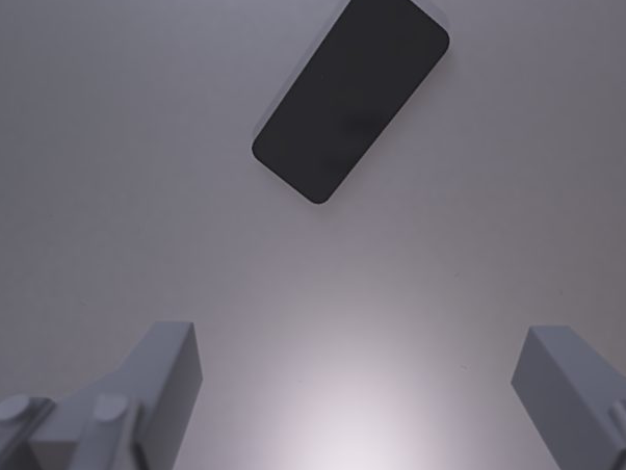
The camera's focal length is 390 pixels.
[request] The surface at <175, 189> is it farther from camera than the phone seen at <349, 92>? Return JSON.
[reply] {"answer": true}
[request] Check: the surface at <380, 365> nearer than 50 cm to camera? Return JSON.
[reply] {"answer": true}
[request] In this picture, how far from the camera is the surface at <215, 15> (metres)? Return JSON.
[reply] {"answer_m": 0.286}
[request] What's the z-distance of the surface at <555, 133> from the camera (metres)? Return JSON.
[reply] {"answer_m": 0.279}
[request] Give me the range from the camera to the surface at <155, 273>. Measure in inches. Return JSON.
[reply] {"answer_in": 13.8}
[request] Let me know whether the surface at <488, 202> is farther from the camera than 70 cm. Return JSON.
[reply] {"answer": false}
